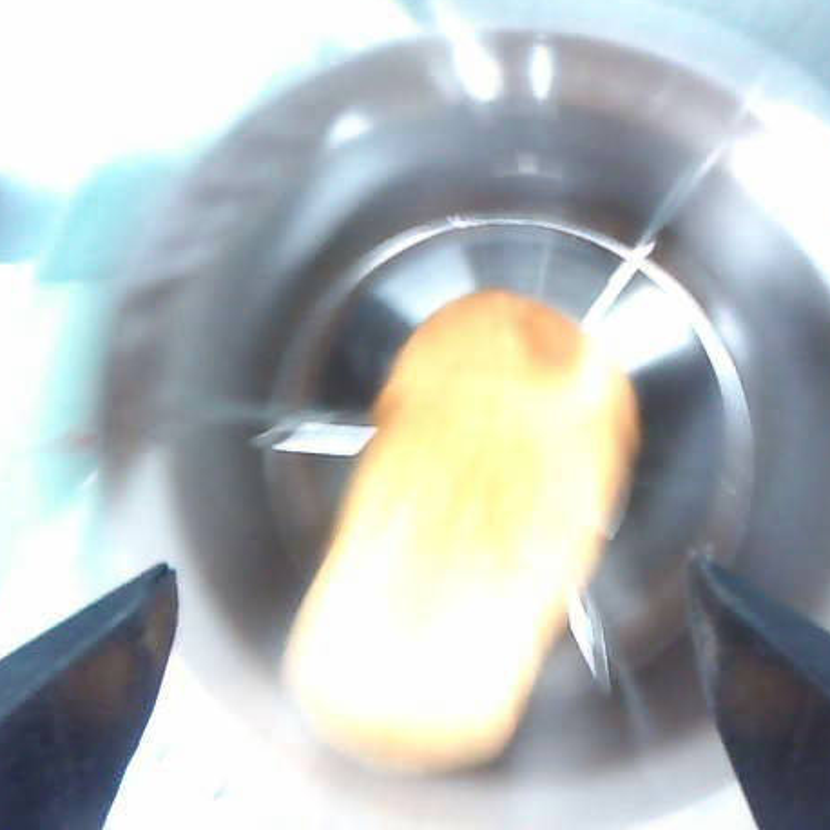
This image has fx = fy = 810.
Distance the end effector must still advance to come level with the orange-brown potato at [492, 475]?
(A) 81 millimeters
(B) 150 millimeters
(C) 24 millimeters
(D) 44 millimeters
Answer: (D) 44 millimeters
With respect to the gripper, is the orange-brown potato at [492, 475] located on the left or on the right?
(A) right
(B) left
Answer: (A) right
